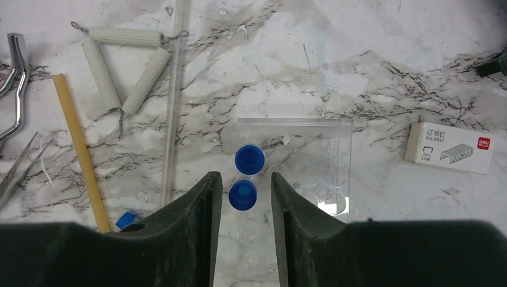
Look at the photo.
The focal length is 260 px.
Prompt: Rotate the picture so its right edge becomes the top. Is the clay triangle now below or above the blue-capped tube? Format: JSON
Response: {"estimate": "below"}

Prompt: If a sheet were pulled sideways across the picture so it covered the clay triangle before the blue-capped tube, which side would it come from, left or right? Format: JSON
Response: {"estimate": "left"}

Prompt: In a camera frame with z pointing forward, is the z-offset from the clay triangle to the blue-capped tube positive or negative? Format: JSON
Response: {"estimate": "negative"}

